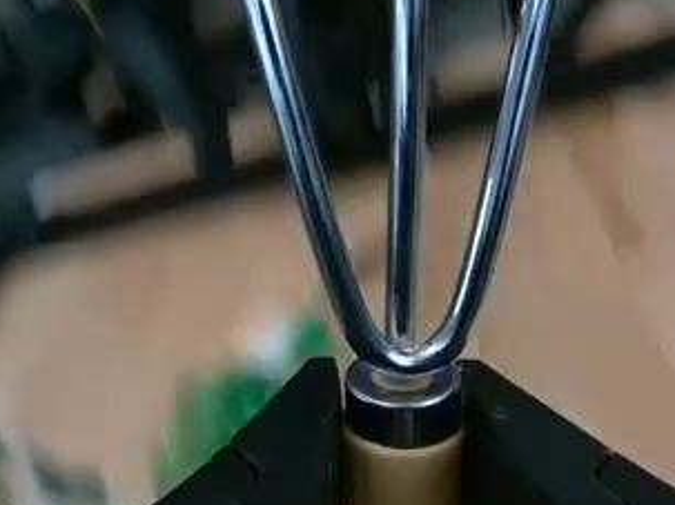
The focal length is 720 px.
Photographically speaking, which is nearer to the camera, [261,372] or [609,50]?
[261,372]

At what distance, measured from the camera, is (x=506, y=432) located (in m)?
0.079

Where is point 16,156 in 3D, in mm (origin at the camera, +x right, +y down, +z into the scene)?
(-1519, -453, 3383)

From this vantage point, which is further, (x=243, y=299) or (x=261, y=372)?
(x=243, y=299)

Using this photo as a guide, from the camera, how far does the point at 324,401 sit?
0.289ft

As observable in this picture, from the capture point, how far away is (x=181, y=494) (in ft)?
0.209

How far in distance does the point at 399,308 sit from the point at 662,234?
392 mm

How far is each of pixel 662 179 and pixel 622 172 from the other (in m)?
0.028

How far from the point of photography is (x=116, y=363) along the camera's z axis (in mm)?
521

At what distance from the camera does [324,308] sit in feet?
1.608

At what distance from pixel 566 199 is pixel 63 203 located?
51.1 centimetres

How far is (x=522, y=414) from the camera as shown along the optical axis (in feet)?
0.276

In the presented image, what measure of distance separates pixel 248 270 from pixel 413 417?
48.2 cm

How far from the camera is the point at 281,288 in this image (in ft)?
1.743

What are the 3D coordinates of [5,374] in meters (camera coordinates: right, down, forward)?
(-0.261, 0.096, 0.558)

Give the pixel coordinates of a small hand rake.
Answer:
(402, 150)

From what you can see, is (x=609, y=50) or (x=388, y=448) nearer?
(x=388, y=448)

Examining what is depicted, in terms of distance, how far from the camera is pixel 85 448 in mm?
458
